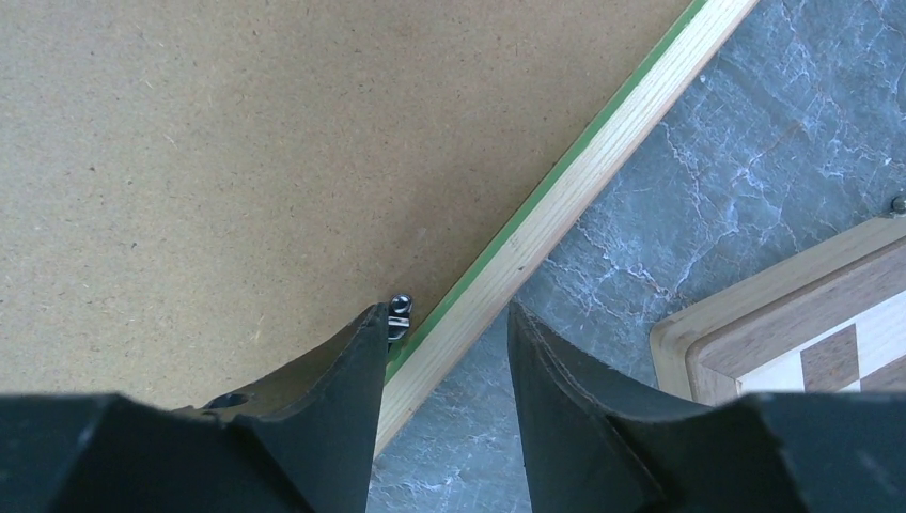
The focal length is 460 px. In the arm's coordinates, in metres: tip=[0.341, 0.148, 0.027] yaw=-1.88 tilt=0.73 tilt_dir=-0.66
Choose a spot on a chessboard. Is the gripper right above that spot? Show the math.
Chessboard: at (800, 331)
Going straight down, the gripper lands at: (441, 305)
Offset right in the image ≈ 0.152 m
Offset up in the image ≈ -0.022 m
Image right, in the arm's axes = (cos(yaw), sin(yaw)) = (cos(-1.88), sin(-1.88)) = (-0.304, -0.953)
Image up, in the arm's axes = (-sin(yaw), cos(yaw)) = (0.953, -0.304)
Move = offset right * image right + offset up * image up = 0.152 * (-0.304, -0.953) + (-0.022) * (0.953, -0.304) = (-0.067, -0.138) m
Target = tip + move = (0.341, 0.148) + (-0.067, -0.138) = (0.274, 0.010) m
Distance to move = sqrt((-0.067)^2 + (-0.138)^2) = 0.153 m
Lined up (within 0.02 m)? 0.153 >= 0.02, so no
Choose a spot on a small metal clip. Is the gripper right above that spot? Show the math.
Small metal clip: at (401, 304)
Going straight down, the gripper lands at: (441, 305)
Offset right in the image ≈ -0.013 m
Offset up in the image ≈ 0.000 m
Image right, in the arm's axes = (cos(yaw), sin(yaw)) = (cos(-1.88), sin(-1.88)) = (-0.304, -0.953)
Image up, in the arm's axes = (-sin(yaw), cos(yaw)) = (0.953, -0.304)
Move = offset right * image right + offset up * image up = -0.013 * (-0.304, -0.953) + 0.000 * (0.953, -0.304) = (0.004, 0.012) m
Target = tip + move = (0.341, 0.148) + (0.004, 0.012) = (0.345, 0.160) m
Distance to move = sqrt(0.004^2 + 0.012^2) = 0.013 m
Lined up (within 0.02 m)? 0.013 < 0.02, so yes
